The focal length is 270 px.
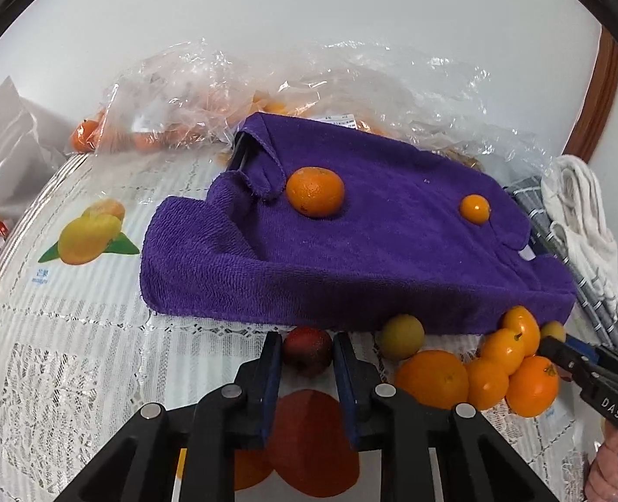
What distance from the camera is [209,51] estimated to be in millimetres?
216

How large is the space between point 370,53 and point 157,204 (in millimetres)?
311

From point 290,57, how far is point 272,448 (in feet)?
1.258

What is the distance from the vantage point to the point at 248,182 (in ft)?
0.551

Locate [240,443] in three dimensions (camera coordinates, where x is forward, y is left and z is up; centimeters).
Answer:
(6.1, 2.0, -5.5)

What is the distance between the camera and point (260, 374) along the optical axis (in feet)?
0.276

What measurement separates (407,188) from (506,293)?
6.16 inches

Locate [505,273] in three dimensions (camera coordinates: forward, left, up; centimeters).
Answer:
(19.8, -18.2, -1.7)

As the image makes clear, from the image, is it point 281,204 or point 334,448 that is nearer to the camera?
point 334,448

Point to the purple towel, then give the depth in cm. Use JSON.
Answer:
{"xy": [355, 249], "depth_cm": 17.8}

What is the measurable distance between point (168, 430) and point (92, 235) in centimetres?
15.4

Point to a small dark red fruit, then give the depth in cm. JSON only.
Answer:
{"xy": [308, 353], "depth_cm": 11.0}

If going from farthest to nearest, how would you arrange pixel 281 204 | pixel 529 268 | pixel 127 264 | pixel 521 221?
pixel 521 221, pixel 529 268, pixel 281 204, pixel 127 264

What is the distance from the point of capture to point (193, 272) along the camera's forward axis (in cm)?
10.7

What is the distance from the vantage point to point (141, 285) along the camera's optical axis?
114mm

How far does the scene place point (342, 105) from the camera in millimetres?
277

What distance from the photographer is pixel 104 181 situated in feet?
0.605

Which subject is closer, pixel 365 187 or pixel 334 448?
pixel 334 448

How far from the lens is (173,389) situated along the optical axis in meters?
0.097
